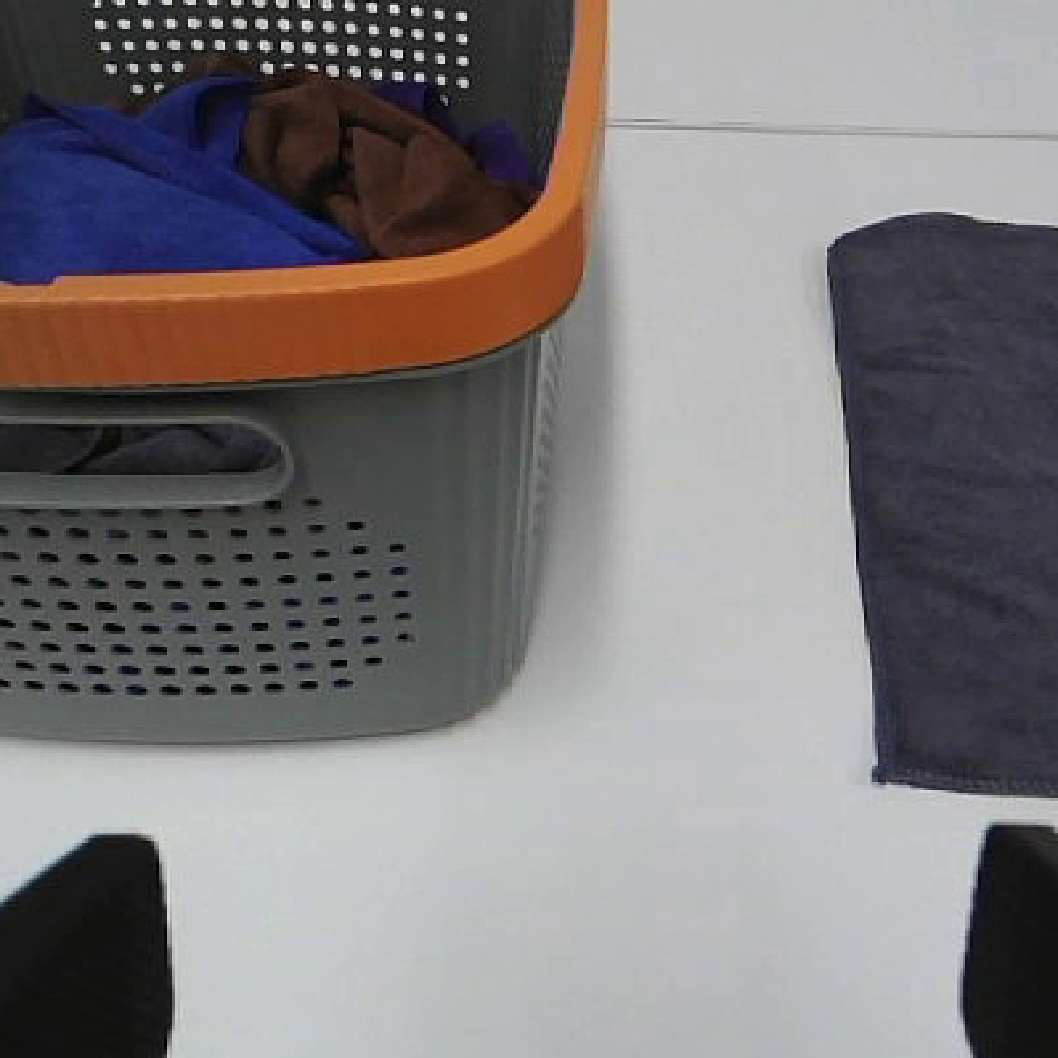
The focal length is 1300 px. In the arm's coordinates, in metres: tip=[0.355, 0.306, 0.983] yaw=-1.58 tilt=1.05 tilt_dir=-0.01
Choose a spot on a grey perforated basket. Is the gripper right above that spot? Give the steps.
Grey perforated basket: pixel (343, 589)
Spot straight below the gripper: below the picture
Offset right in the picture ≈ -0.058 m
Offset up in the picture ≈ 0.178 m
Picture right, in the arm's axes = (cos(yaw), sin(yaw)) = (cos(-1.58), sin(-1.58)) = (-0.009, -1.000)
Picture up, in the arm's axes = (-sin(yaw), cos(yaw)) = (1.000, -0.009)
Move = offset right × picture right + offset up × picture up = -0.058 × (-0.009, -1.000) + 0.178 × (1.000, -0.009) = (0.179, 0.056) m
Target = tip + move = (0.355, 0.306) + (0.179, 0.056) = (0.534, 0.362) m
Length of the move = √(0.179² + 0.056²) = 0.188 m
Lined up (within 0.02 m)? 0.188 ≥ 0.02, so no
